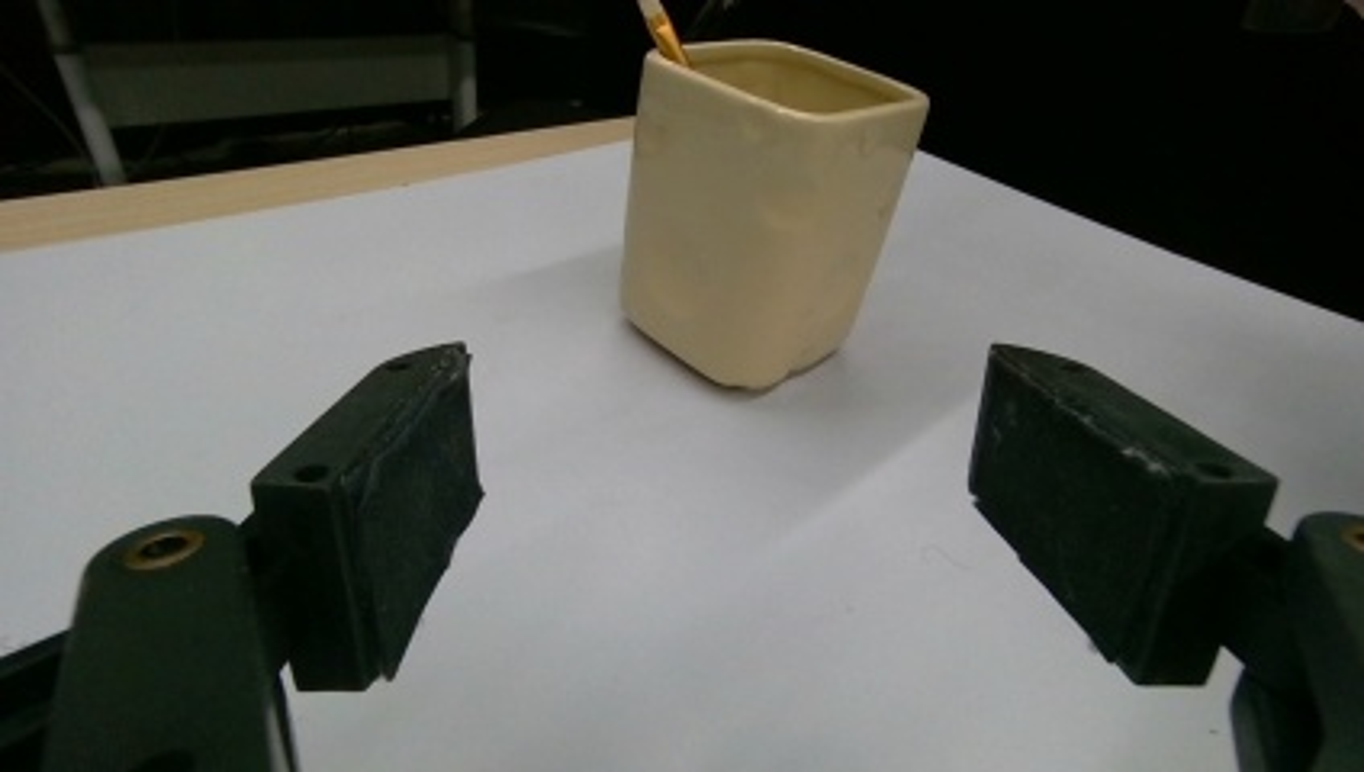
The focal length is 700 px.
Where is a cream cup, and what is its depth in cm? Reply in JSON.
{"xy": [770, 207], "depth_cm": 22.6}
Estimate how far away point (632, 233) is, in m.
0.275
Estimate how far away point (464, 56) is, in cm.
158.7
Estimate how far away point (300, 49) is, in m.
1.393
